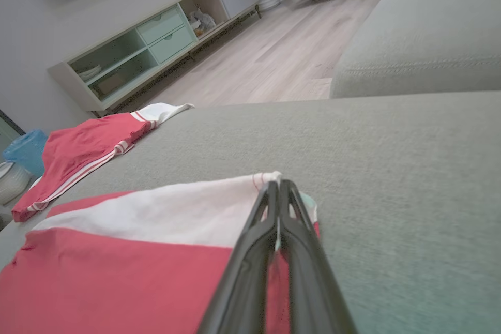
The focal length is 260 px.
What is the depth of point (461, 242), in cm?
13.5
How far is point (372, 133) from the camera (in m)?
0.232
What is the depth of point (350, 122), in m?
0.261
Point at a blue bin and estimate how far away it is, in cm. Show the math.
Location: (25, 150)
Opposite edges: (20, 166), (40, 130)
Size in pixels = √((40 − 20)² + (166 − 130)²) = 41 px
Actual size ≈ 25.0 cm
Distance = focal length × actual size / size in pixels = 260 × 25.0 / 41 = 158.5 cm
